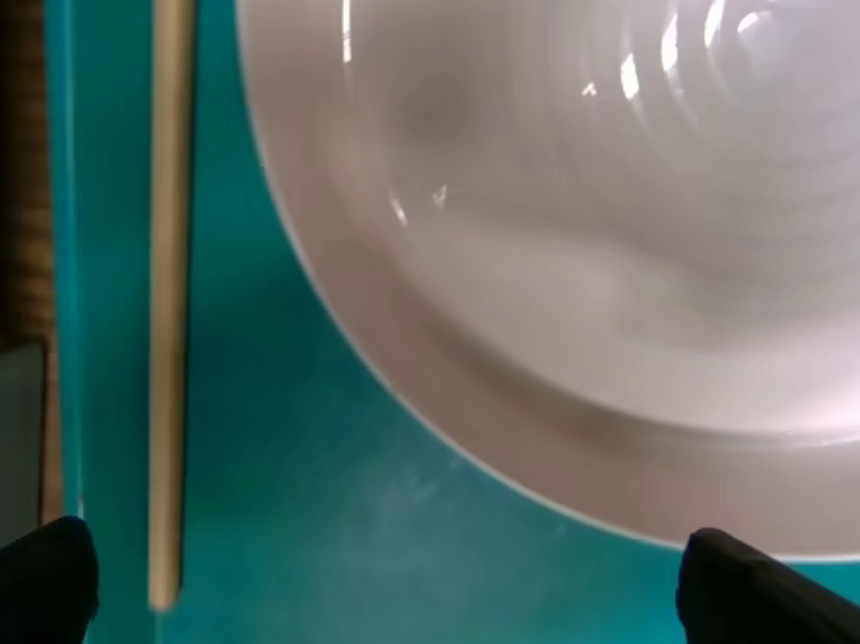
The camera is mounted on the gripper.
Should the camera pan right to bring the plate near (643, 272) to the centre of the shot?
yes
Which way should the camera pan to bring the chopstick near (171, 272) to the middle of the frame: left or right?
left
